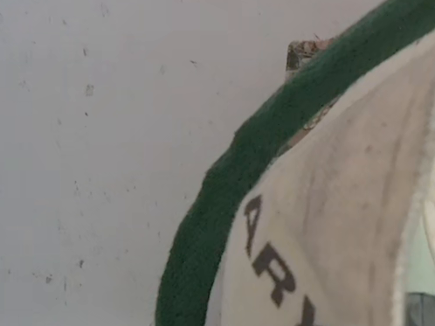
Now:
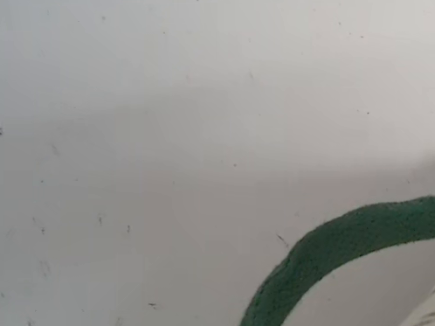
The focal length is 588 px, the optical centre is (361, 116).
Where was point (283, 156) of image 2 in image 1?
out of view
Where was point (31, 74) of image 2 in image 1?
out of view
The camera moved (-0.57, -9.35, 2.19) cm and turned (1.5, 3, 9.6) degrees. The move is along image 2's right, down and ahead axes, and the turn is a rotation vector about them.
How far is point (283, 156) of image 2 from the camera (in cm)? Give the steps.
In image 1: out of view, so can't triangulate
Depth: about 36.2 cm
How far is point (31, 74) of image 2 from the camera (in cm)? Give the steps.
In image 1: out of view, so can't triangulate
Depth: about 35.1 cm
